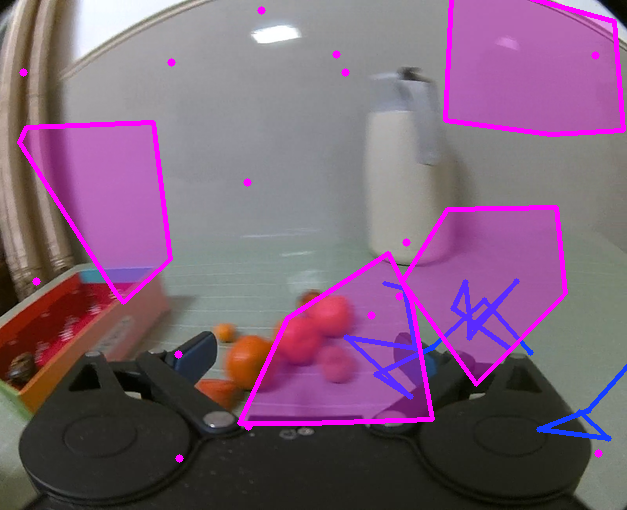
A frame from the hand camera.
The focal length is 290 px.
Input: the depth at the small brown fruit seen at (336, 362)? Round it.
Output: Looks like 0.21 meters.
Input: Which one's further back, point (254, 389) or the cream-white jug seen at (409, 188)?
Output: The cream-white jug seen at (409, 188), by depth.
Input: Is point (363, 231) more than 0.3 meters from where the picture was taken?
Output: Yes
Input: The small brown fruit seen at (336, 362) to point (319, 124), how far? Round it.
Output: Roughly 0.40 meters in a straight line.
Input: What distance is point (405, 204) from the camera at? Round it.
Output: 0.36 meters, roughly.
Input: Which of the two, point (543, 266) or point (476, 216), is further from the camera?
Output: Looks like point (476, 216).
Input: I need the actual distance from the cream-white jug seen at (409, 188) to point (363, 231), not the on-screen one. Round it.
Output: My estimate is 0.17 meters.
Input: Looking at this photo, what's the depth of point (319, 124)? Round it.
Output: 0.46 meters from the camera.
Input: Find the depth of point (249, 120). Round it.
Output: I'd say 0.47 meters.
